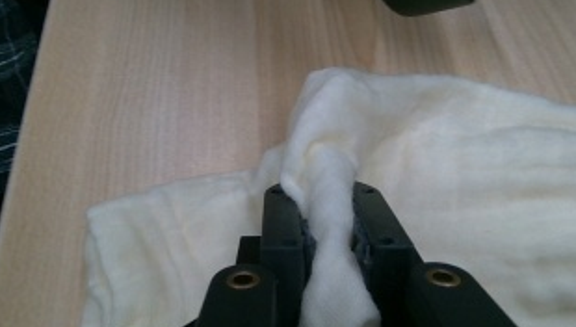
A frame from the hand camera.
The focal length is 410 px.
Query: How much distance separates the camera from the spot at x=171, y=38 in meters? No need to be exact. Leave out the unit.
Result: 0.15
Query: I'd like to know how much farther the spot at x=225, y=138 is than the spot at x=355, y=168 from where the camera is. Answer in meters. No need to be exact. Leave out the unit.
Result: 0.04
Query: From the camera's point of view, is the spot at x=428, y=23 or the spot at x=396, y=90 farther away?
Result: spot at x=428, y=23
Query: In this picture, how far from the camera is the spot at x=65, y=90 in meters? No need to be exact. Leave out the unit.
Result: 0.14
